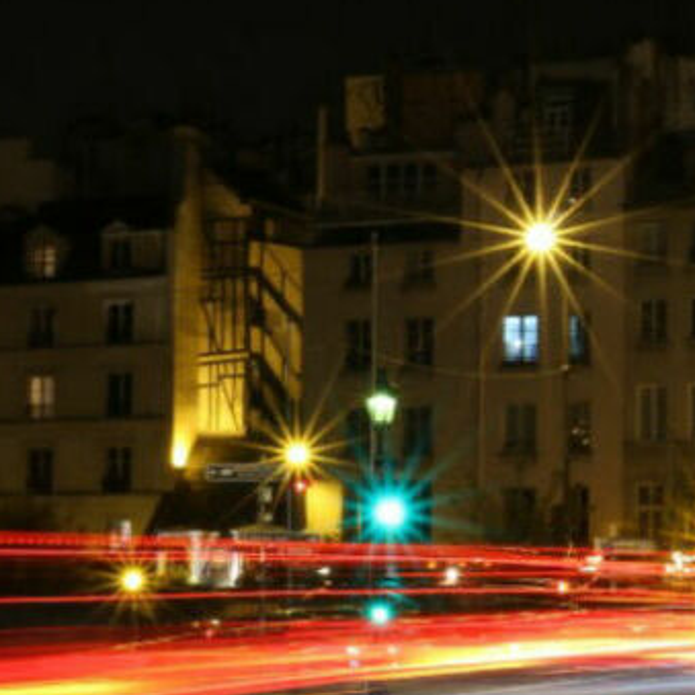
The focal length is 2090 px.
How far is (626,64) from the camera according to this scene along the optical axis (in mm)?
75428

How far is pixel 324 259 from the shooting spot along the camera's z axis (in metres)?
75.2

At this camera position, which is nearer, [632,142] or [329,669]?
[329,669]

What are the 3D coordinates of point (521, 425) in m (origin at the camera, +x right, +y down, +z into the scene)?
(6.08, 2.72, 72.91)

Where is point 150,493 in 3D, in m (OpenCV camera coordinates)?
(-7.08, 5.24, 75.20)

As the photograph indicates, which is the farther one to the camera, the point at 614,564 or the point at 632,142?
the point at 632,142

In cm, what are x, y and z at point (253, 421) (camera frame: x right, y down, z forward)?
(-348, 273, 7731)

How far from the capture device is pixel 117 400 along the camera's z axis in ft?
252

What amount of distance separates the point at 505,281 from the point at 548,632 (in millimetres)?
34003

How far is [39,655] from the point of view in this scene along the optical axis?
114ft

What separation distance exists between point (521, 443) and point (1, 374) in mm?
20186

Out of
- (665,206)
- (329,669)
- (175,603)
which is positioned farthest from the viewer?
(665,206)

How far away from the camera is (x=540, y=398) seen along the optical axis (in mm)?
72703

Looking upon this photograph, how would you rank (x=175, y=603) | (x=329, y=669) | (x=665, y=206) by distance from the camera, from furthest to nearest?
(x=665, y=206) → (x=175, y=603) → (x=329, y=669)

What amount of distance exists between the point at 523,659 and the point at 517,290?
40.9 metres

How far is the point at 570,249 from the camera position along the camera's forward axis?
242ft

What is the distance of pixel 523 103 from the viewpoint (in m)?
76.1

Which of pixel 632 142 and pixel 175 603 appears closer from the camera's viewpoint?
pixel 175 603

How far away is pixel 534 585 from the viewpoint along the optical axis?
54025 millimetres

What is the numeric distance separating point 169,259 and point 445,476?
1311cm

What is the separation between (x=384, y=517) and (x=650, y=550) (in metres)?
29.0

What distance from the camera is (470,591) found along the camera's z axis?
43678 mm

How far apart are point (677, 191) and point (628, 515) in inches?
455
